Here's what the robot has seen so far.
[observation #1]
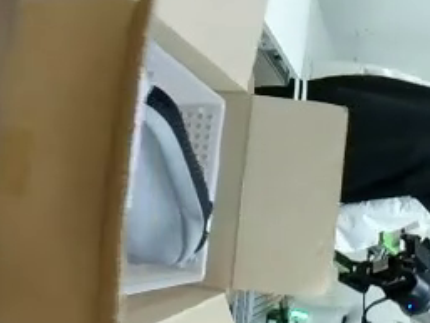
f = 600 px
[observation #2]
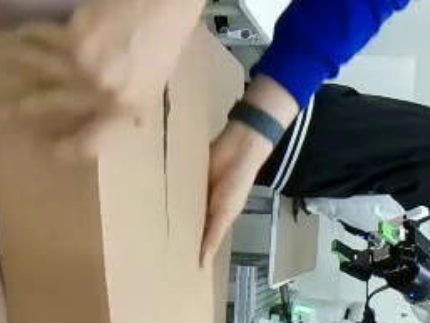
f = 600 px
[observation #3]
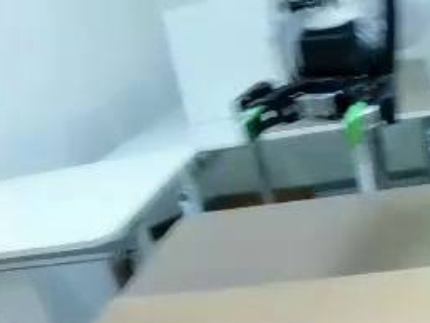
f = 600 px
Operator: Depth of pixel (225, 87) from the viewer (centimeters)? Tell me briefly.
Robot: The depth is 201.5 cm.
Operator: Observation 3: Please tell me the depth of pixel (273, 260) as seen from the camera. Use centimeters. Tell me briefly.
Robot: It's 76.0 cm away.
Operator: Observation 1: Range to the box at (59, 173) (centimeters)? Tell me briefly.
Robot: Roughly 42.3 cm from the viewpoint.
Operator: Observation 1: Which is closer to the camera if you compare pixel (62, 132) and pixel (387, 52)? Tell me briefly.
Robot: That's pixel (62, 132).
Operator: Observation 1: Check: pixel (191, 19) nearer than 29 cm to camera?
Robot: no
